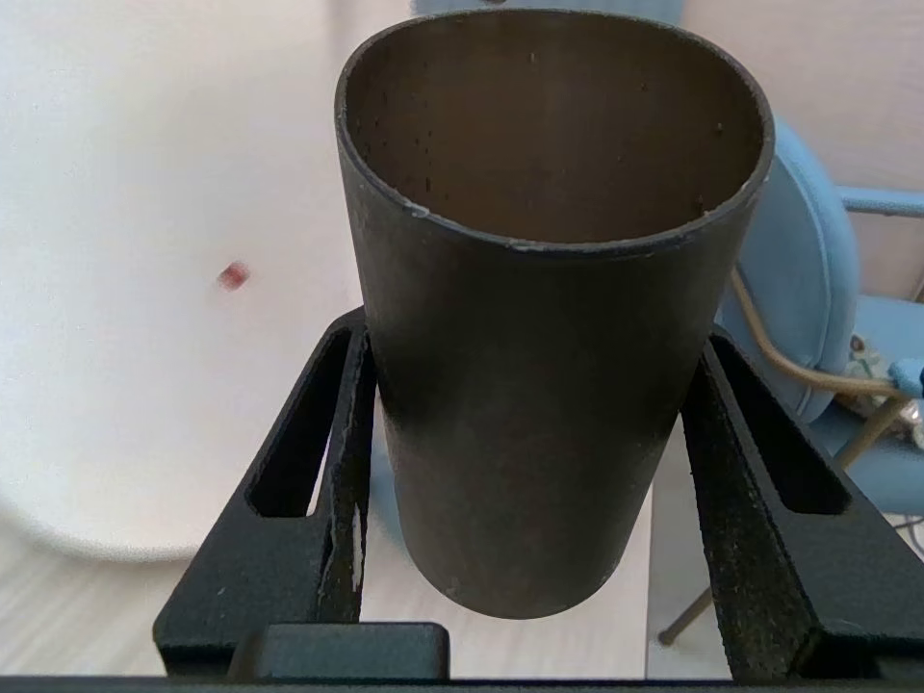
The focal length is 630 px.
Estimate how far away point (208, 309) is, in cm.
21.1
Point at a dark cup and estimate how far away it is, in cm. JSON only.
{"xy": [555, 133], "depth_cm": 14.2}
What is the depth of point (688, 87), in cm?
12.1
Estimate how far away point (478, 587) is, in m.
0.151
